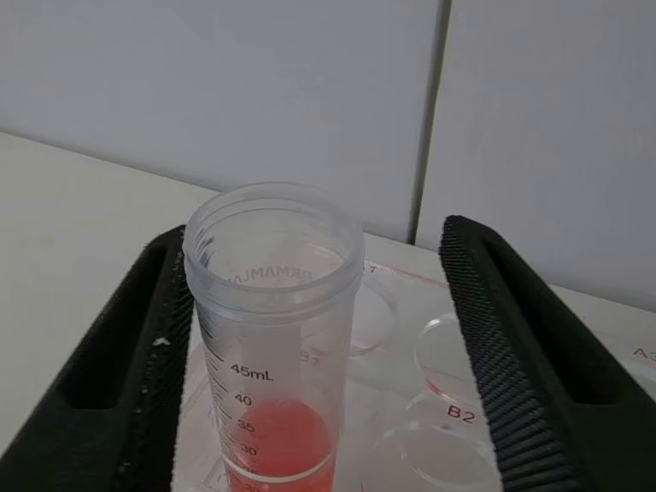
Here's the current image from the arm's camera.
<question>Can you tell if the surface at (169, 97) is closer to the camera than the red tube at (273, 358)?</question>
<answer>nope</answer>
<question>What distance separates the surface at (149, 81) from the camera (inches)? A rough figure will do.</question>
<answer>about 11 in</answer>
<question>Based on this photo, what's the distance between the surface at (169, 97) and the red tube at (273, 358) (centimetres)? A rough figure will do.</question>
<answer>about 23 cm</answer>
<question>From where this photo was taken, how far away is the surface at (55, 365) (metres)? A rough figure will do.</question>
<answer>about 0.22 m</answer>
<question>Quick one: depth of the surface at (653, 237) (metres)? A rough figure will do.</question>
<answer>about 0.24 m</answer>
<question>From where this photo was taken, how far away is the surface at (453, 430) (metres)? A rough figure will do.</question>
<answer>about 0.19 m</answer>
